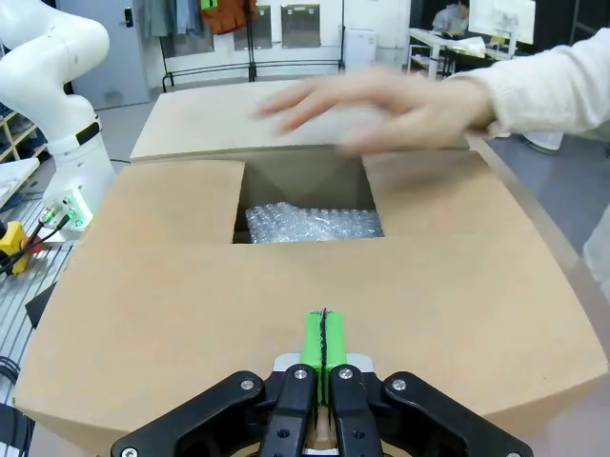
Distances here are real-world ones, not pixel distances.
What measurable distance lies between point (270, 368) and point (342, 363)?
4.5 centimetres

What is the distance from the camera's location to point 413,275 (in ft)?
0.629

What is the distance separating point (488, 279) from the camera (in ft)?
0.609

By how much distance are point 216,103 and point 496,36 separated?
10.279 feet

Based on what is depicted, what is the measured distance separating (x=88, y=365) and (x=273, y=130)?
0.256 metres

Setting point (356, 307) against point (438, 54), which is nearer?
point (356, 307)

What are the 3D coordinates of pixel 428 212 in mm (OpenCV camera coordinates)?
(87, -18, 236)

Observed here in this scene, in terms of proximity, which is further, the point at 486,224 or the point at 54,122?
the point at 54,122

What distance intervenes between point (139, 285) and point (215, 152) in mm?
164

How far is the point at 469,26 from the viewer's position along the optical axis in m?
2.227

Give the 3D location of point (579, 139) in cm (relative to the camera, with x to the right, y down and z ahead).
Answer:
(294.4, -105.8, 277.1)

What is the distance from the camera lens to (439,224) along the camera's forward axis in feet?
0.744

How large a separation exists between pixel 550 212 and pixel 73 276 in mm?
2387

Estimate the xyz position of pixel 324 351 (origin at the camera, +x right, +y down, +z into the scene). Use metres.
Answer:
(0.007, 0.041, 0.120)

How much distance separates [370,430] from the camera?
7.8 cm

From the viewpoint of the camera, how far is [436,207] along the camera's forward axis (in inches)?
9.49

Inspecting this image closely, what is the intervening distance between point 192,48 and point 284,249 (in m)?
4.087

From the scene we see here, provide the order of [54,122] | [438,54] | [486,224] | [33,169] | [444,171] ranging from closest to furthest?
[486,224] < [444,171] < [54,122] < [33,169] < [438,54]

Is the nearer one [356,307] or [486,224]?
[356,307]

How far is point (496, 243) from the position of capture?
209 millimetres

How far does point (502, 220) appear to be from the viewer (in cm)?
22.8

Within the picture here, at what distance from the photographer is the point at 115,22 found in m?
2.669

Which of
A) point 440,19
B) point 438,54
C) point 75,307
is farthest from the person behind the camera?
point 440,19
